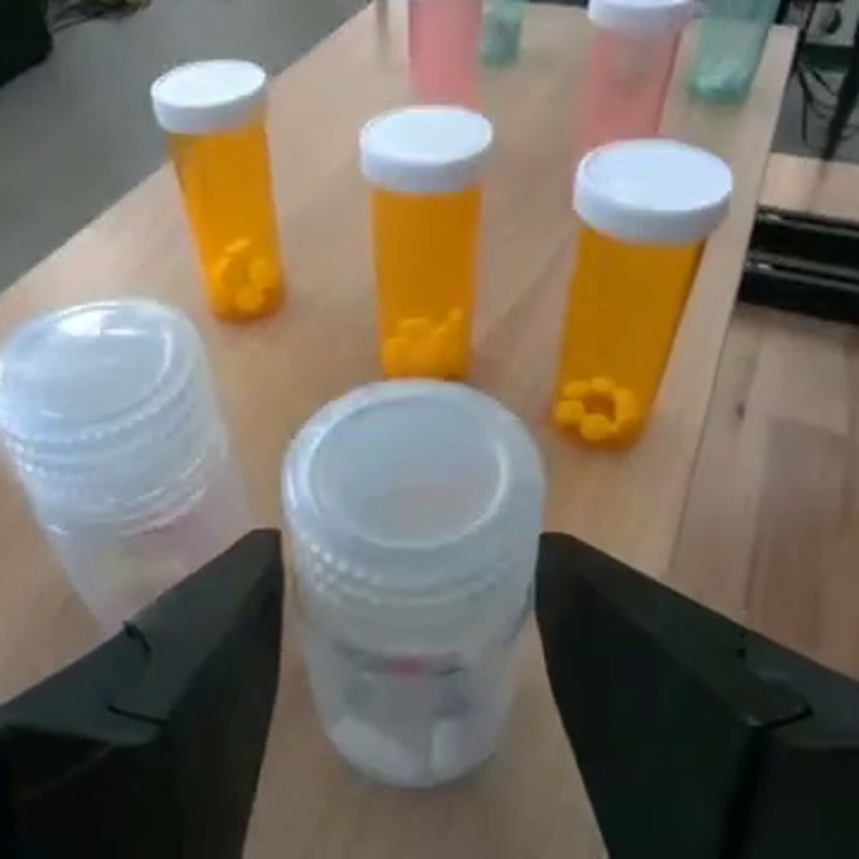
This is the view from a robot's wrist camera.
What do the fingertips have to move, sideways, up/down and forward/back, to reach the white cap at column 652, row 182? A rough figure will do. -> Right by 43 mm, up by 51 mm and forward by 48 mm.
What do the fingertips have to move, sideways, up/down and forward/back, to reach the pink bottle at column 447, row 87? A rough figure will do. -> Right by 21 mm, up by 78 mm and forward by 189 mm.
